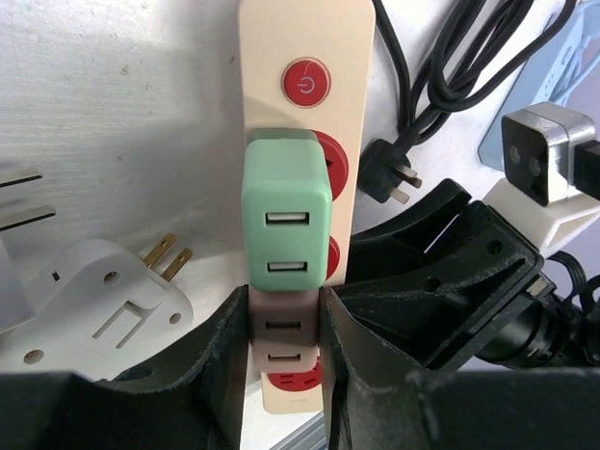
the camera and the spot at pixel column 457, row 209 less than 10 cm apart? no
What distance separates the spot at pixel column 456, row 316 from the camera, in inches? About 7.1 in from the camera.
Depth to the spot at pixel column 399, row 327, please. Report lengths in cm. Maybe 18.8 cm.
